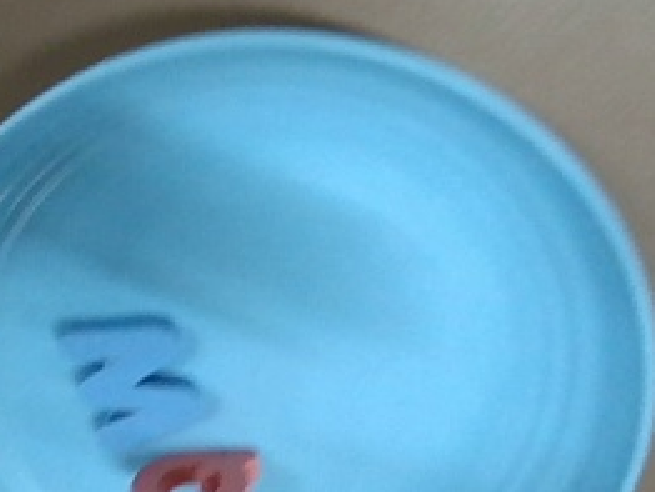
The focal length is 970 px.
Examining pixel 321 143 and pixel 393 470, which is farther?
pixel 393 470

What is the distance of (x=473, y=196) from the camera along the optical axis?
24.8 cm

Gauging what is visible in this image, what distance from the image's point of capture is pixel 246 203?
247mm

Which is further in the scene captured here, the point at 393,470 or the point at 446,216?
the point at 393,470

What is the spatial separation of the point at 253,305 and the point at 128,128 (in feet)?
0.19

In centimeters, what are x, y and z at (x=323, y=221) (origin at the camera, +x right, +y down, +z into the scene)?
(-0.2, -0.6, 25.0)

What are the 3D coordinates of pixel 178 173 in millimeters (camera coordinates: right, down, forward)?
(-38, -18, 242)

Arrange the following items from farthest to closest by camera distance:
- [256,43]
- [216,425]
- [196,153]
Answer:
[216,425], [196,153], [256,43]

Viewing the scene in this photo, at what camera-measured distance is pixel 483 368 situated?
0.884ft

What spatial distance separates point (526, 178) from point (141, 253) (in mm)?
98

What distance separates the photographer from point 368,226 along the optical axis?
252mm

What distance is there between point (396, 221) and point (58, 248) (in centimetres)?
8.7

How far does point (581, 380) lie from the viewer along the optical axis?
26.6 centimetres

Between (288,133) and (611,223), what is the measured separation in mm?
78

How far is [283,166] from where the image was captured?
0.24 meters

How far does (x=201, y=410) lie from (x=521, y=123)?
117 millimetres

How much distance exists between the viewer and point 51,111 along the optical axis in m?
0.21

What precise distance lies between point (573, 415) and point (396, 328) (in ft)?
0.18

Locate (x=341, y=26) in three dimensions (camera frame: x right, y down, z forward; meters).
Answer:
(0.003, -0.053, 0.236)

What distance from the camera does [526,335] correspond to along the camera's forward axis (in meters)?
0.27

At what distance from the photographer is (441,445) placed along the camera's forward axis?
0.912 feet

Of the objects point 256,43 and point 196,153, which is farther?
point 196,153

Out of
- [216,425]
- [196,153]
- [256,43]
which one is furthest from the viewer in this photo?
[216,425]
